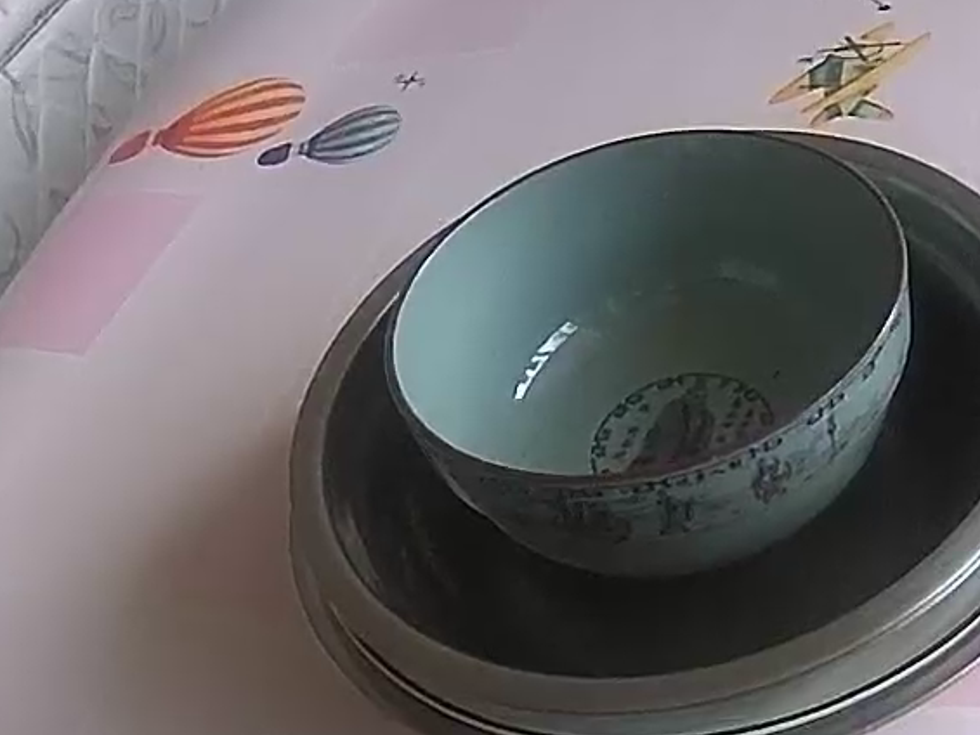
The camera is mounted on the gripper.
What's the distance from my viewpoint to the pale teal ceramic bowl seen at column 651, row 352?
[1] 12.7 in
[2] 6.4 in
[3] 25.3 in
[1] 12.7 in
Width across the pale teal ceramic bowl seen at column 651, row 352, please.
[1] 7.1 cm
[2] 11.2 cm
[2] 11.2 cm
